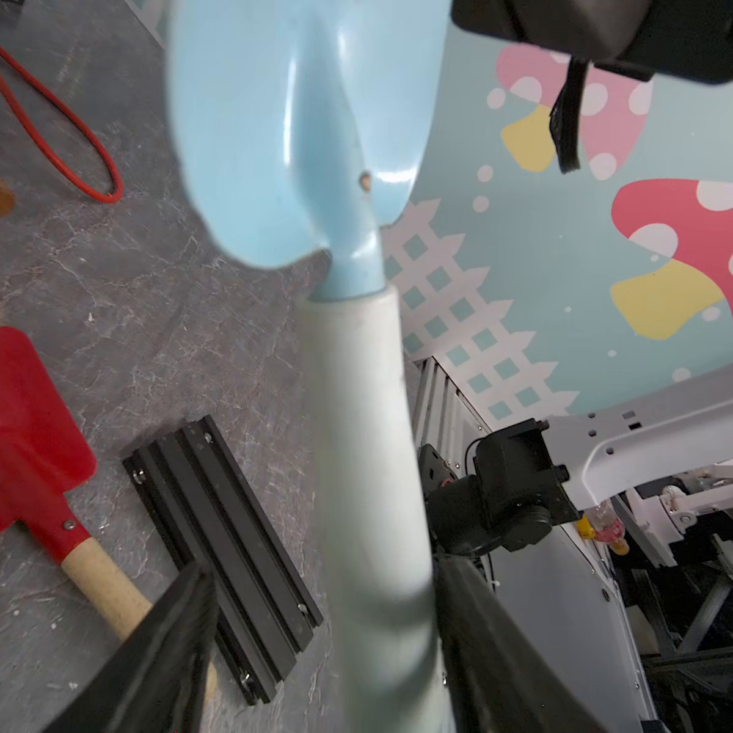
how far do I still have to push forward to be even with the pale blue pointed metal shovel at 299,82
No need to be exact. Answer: Approximately 1 centimeter
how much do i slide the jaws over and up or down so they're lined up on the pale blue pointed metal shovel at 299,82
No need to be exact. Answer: Left 0 centimeters, up 9 centimeters
